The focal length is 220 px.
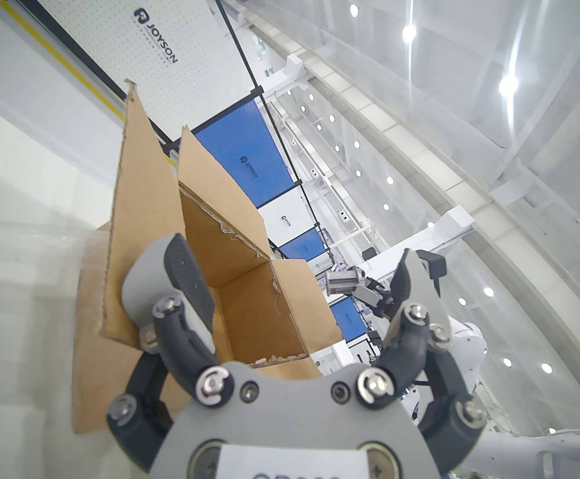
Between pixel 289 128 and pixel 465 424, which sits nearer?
pixel 465 424

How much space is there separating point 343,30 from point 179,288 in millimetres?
9394

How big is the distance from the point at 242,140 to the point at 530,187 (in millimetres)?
6160

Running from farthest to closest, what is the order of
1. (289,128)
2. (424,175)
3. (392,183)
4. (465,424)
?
1. (289,128)
2. (392,183)
3. (424,175)
4. (465,424)

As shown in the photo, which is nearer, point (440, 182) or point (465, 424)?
point (465, 424)

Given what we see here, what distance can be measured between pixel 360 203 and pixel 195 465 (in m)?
8.79

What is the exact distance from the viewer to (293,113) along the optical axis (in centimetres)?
954.2

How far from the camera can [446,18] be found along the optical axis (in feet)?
12.80

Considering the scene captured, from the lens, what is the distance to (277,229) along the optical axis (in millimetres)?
4065

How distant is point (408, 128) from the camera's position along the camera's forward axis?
6.41 metres

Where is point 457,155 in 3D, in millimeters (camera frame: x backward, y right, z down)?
(-5619, 4347, -2266)

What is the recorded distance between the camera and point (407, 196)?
23.102 ft

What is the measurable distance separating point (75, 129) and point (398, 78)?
24.160 feet

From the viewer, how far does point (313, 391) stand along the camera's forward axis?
0.06 meters

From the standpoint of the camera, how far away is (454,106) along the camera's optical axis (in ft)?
16.21

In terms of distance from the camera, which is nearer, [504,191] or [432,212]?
[504,191]

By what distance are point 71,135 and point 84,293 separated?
5.053ft

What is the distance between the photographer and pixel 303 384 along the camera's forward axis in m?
0.06

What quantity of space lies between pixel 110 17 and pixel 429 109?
6765 millimetres

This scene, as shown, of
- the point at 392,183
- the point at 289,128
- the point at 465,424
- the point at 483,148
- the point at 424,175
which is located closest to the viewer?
the point at 465,424

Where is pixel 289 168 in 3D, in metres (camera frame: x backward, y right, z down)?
(-3.005, -0.080, -0.984)

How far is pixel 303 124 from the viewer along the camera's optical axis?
9402mm

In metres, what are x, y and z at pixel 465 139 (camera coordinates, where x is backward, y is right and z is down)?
(-5.173, 4.247, -2.494)
